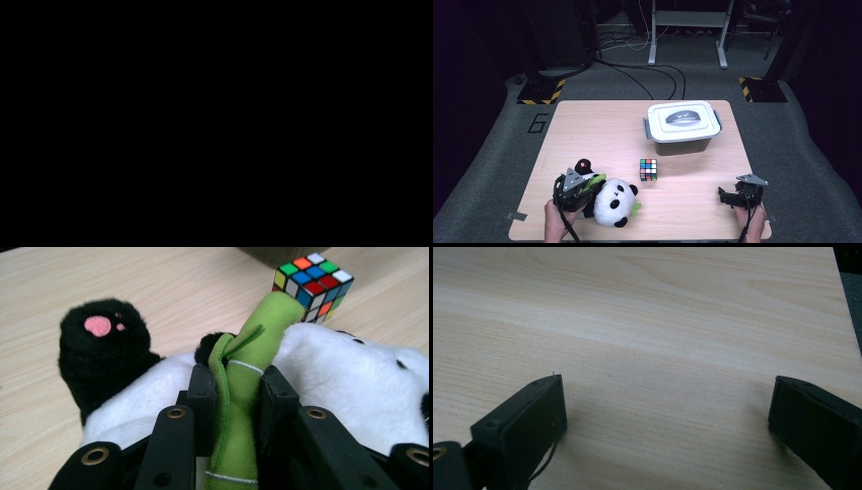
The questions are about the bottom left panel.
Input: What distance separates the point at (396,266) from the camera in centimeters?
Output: Its depth is about 32 cm.
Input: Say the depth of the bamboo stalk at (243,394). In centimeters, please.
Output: Roughly 9 cm from the viewpoint.
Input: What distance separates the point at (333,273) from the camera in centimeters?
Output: It's 22 cm away.
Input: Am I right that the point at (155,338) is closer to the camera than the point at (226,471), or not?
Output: No
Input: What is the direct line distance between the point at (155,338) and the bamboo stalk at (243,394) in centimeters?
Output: About 19 cm, straight-line.
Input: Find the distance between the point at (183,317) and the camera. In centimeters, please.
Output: 28 cm, roughly.
